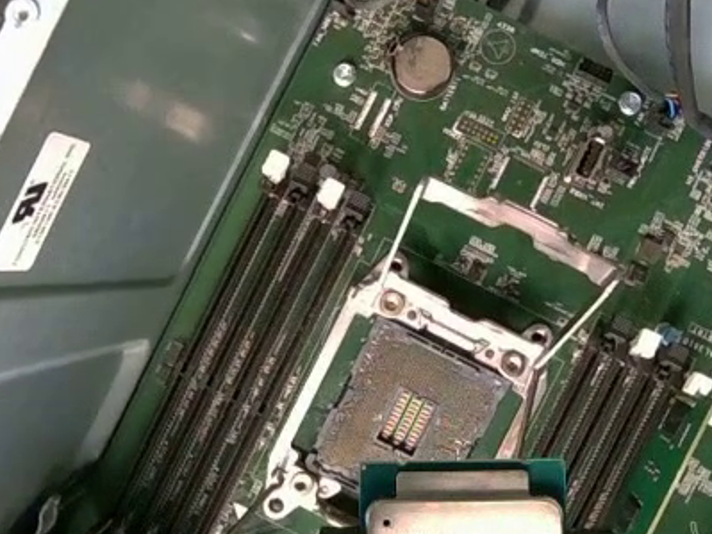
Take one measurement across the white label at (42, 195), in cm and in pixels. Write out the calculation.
True span: about 3.1 cm
Endpoints: (4, 272), (72, 136)
Apparent span = sqrt((72 - 4)^2 + (272 - 136)^2) = 152 px
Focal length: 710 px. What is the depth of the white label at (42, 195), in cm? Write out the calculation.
Distance from the camera = focal length * true span / apparent span = 710 * 3.1 / 152 = 14.5 cm
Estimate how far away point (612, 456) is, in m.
0.241
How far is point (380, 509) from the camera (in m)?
0.142
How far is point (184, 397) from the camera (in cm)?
24.9
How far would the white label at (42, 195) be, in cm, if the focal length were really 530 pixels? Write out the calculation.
Distance from the camera = focal length * true span / apparent span = 530 * 3.1 / 152 = 10.8 cm
